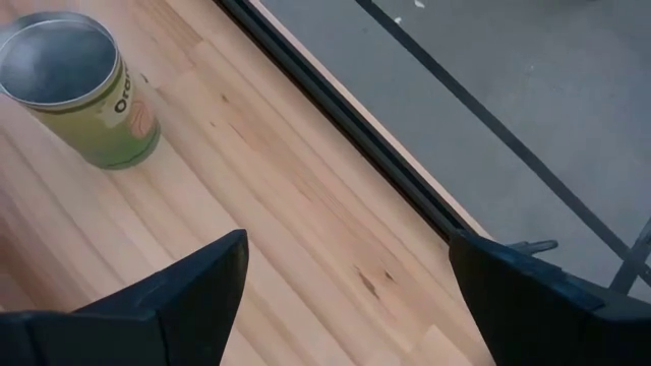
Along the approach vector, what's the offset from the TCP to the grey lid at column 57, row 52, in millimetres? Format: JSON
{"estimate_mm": 117}
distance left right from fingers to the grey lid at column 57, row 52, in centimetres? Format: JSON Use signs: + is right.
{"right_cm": -17.2}
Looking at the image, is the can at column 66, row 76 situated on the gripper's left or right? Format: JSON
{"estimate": "left"}
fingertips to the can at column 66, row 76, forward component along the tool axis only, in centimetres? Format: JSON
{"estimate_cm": 11.1}
